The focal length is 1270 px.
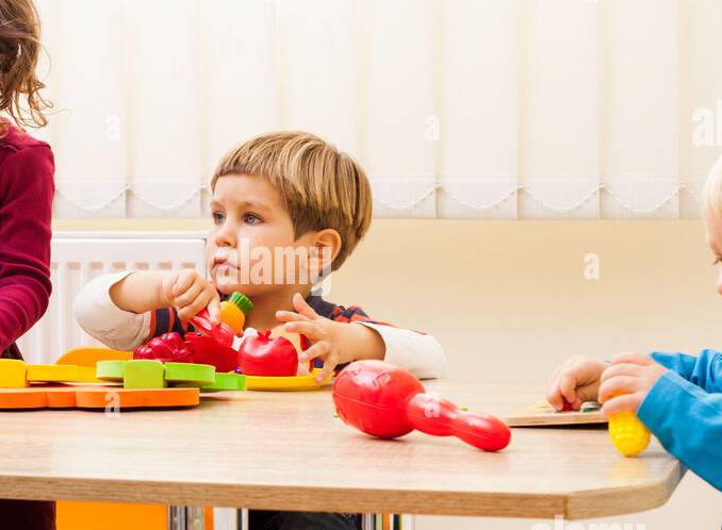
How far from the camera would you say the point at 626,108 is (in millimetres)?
2023

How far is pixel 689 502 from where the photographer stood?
2.13 metres

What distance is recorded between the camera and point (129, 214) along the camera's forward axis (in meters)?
2.13

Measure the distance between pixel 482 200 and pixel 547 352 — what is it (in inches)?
11.6

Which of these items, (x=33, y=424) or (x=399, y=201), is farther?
(x=399, y=201)

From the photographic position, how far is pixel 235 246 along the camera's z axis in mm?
1692

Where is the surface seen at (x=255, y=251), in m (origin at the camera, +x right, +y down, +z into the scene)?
(-0.14, -0.02, 1.67)

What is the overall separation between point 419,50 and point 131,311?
2.41ft

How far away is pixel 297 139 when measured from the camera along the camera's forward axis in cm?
176

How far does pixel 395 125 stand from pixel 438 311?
0.33 metres

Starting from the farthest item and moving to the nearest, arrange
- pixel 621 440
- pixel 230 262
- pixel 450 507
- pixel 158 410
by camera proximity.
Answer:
pixel 230 262
pixel 158 410
pixel 621 440
pixel 450 507

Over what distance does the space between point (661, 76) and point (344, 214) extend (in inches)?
23.1

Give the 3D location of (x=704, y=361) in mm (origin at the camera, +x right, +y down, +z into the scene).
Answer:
(342, 97, 1290)

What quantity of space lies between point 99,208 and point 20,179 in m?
0.51

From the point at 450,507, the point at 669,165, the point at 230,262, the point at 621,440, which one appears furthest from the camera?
the point at 669,165

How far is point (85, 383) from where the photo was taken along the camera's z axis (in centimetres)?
122

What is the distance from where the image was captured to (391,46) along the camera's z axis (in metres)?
2.07

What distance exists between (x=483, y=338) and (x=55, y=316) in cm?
73

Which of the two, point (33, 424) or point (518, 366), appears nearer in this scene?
point (33, 424)

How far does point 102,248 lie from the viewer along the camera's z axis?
2.11 m

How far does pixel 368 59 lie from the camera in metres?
2.08

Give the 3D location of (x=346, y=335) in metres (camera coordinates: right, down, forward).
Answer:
(-0.02, 0.08, 1.47)

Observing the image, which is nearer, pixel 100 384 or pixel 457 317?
pixel 100 384
